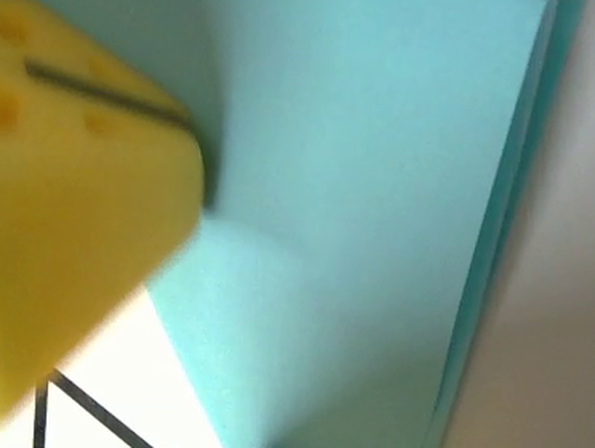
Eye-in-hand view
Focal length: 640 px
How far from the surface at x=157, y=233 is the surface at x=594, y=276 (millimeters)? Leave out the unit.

47

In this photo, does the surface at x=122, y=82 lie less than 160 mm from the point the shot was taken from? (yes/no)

yes

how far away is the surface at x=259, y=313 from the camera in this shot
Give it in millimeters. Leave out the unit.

87

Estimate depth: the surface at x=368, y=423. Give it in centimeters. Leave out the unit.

8.0

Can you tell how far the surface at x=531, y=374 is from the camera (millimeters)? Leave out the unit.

68

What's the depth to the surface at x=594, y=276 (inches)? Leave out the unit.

2.5

